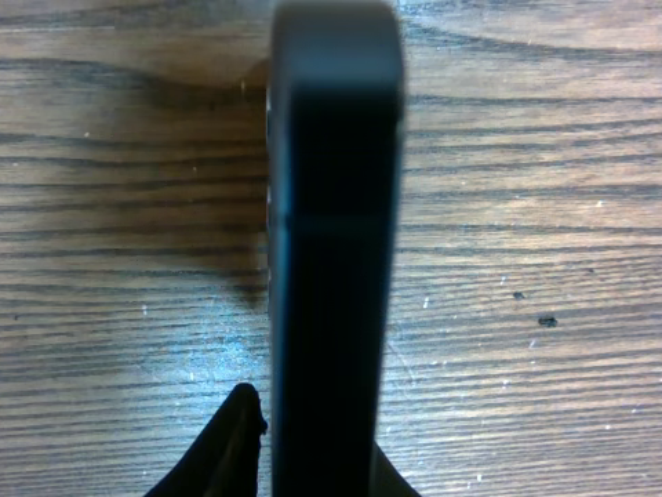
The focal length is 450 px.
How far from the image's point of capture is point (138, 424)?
0.393 ft

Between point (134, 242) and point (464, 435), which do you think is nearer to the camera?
point (134, 242)

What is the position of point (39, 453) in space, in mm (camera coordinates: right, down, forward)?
(-82, 58, 119)

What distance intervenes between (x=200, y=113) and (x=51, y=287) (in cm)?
5.5

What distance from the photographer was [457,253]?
4.54 inches

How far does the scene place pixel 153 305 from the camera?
0.108 metres

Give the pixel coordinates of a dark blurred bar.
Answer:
(331, 207)

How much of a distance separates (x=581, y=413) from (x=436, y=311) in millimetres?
63

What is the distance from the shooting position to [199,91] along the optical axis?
0.091 metres

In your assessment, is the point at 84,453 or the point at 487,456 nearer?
the point at 84,453

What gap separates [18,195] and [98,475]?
84 mm

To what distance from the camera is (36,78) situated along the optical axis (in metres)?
0.085

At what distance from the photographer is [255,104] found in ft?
0.308

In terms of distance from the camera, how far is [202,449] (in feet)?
0.211

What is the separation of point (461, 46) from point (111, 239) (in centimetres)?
8.8

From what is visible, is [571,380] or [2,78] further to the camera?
[571,380]

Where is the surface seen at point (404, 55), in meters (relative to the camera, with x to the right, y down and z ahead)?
(0.015, -0.040, 0.094)

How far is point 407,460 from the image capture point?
14.0 centimetres
